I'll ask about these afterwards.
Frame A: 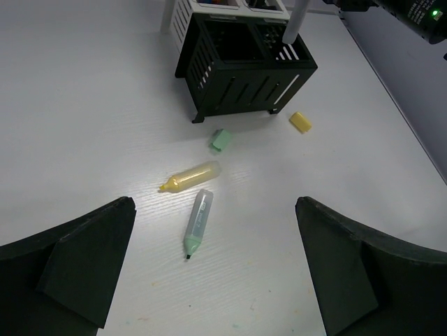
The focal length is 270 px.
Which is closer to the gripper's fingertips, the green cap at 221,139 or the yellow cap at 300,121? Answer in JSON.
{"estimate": "green cap"}
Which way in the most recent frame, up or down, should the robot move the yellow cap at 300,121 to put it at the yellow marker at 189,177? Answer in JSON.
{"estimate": "down"}
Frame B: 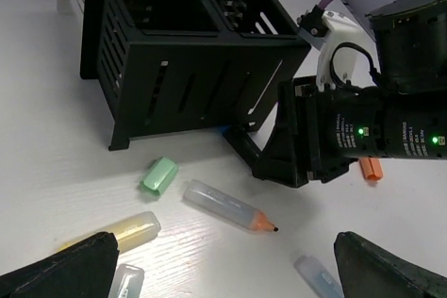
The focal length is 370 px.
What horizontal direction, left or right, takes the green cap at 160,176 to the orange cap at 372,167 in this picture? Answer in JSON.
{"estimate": "right"}
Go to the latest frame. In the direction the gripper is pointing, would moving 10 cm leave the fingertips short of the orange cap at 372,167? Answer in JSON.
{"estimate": true}
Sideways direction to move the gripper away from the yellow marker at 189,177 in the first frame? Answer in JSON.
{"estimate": "right"}
